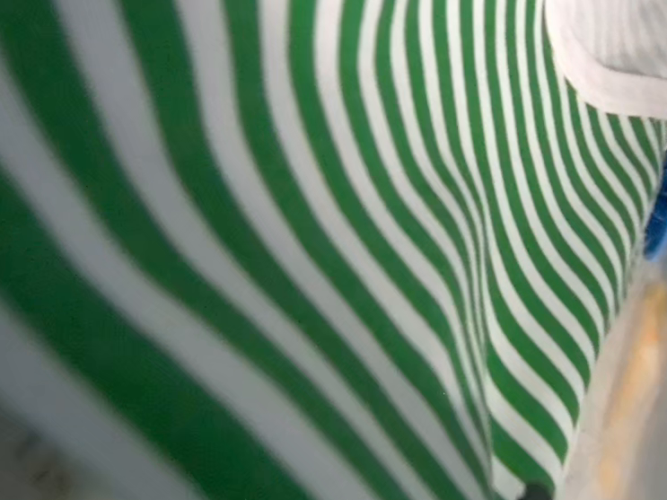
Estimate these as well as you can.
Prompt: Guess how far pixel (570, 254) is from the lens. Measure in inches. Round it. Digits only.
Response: 6

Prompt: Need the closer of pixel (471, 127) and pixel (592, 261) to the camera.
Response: pixel (471, 127)

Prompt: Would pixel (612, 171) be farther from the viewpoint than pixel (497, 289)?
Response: Yes.

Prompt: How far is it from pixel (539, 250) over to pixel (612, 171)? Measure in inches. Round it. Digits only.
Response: 2

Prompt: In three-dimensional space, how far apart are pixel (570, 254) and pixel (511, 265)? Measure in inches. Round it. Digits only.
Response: 1

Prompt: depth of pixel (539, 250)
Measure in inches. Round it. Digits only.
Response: 6

